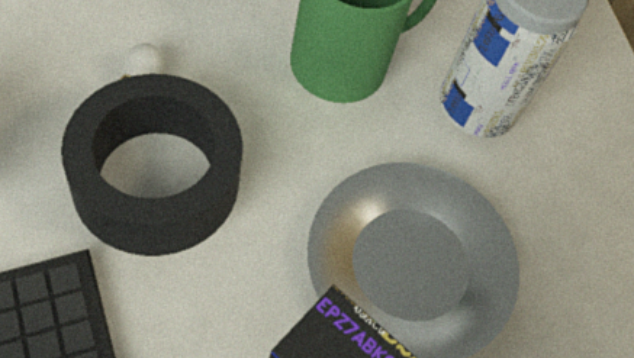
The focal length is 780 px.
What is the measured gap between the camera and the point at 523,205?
57.4cm

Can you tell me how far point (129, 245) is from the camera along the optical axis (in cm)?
50.4

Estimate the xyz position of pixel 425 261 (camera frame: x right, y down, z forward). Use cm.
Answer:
(7.5, 5.7, 53.7)

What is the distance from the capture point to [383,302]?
0.52 m

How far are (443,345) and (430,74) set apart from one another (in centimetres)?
22.5

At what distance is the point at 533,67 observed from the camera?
0.51 metres

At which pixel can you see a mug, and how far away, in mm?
(351, 36), 525 mm

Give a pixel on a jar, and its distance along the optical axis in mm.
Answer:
[512,42], 496 mm

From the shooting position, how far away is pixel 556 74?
63.9 centimetres

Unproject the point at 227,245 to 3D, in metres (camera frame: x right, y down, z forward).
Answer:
(-0.060, 0.044, 0.527)

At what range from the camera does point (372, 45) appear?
0.54m

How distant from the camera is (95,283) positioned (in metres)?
0.49

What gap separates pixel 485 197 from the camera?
55.4cm
